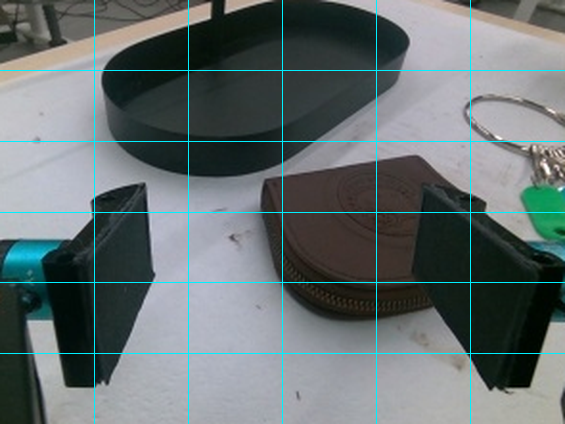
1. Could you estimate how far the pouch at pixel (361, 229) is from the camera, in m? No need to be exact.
Close to 0.20 m.
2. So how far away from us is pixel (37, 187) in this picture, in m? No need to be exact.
Around 0.23 m.
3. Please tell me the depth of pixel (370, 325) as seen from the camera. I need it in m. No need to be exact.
It's about 0.19 m away.
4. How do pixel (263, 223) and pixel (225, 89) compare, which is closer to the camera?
Pixel (263, 223), it seems.
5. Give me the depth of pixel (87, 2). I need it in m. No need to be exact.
About 2.03 m.
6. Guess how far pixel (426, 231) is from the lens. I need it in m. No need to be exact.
About 0.11 m.
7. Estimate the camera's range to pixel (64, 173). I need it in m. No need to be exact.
The depth is 0.24 m.
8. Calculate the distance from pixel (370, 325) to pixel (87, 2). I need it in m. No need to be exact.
~2.39 m
